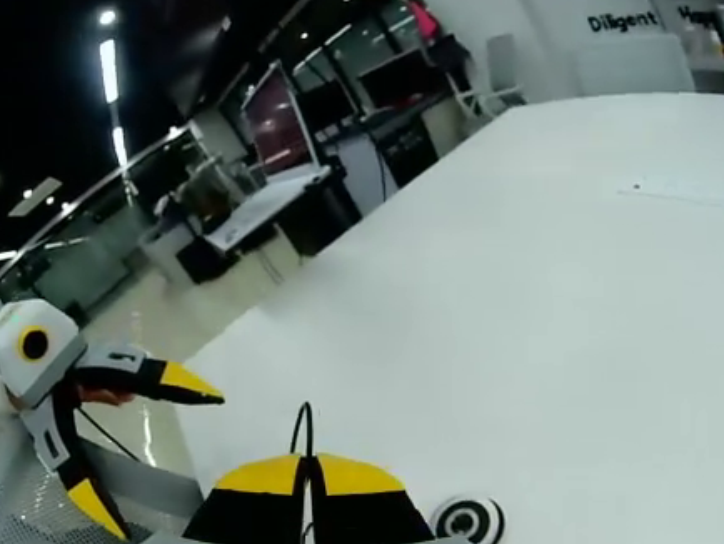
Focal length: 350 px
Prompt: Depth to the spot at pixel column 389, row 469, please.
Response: approx. 224 millimetres

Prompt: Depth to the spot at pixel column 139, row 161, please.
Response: approx. 3992 millimetres

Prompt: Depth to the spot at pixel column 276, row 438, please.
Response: approx. 294 millimetres

